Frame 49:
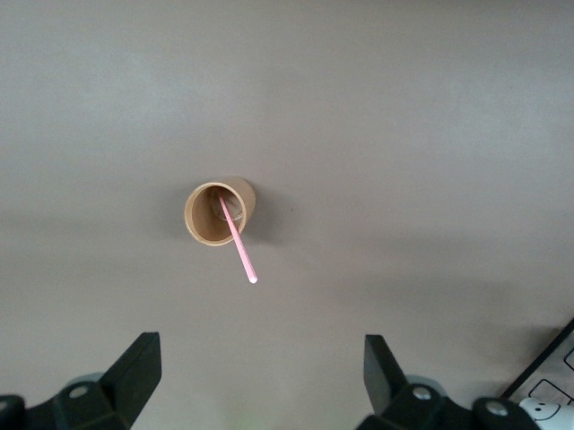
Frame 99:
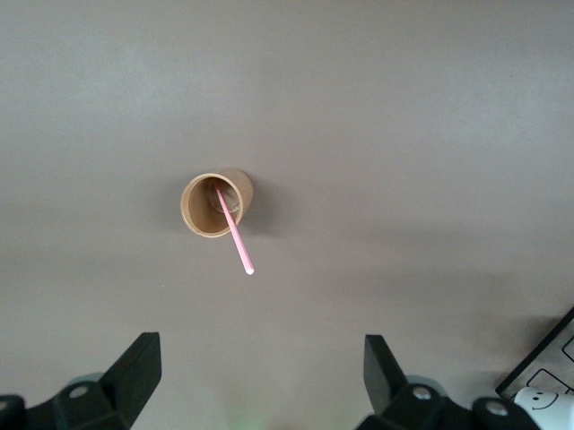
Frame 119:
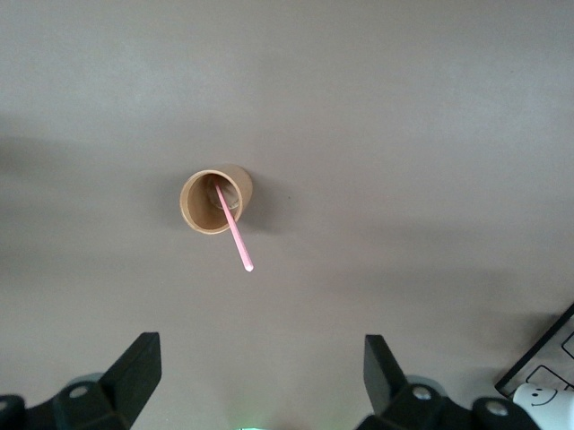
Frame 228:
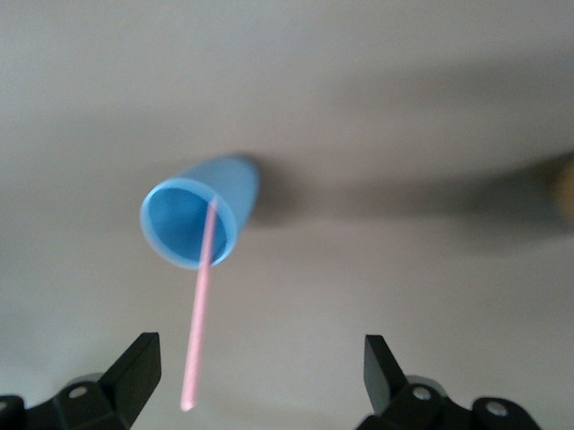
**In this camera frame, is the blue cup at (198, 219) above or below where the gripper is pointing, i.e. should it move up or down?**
I'd say up.

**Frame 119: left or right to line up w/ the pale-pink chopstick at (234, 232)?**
Left.

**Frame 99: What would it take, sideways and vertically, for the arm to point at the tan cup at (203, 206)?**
That's 4.3 inches to the left and 1.4 inches up.

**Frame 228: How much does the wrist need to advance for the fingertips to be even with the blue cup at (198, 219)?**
I'd say 5.8 inches.

